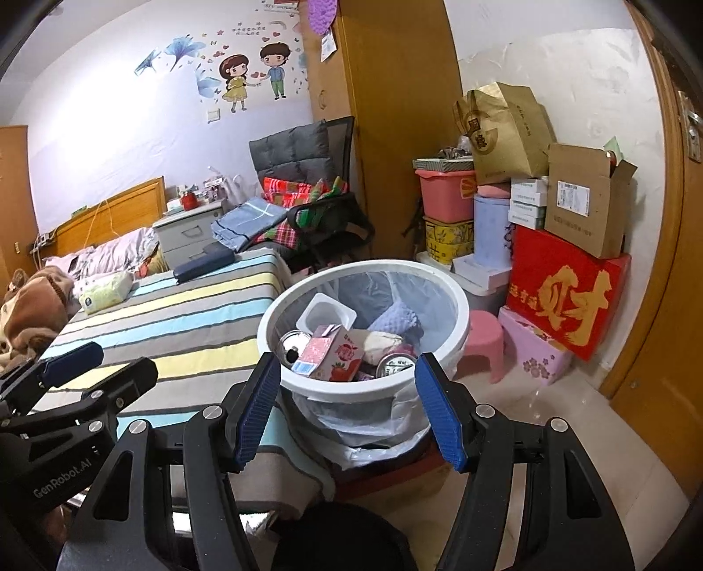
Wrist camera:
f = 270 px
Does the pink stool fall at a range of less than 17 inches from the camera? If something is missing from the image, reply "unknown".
no
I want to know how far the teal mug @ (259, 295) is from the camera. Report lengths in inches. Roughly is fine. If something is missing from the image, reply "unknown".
unknown
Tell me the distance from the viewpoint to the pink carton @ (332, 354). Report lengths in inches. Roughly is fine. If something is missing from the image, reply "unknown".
About 10 inches from the camera.
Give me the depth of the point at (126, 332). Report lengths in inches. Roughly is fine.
It's roughly 14 inches from the lens.
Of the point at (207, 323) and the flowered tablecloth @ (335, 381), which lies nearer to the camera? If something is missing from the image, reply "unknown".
unknown
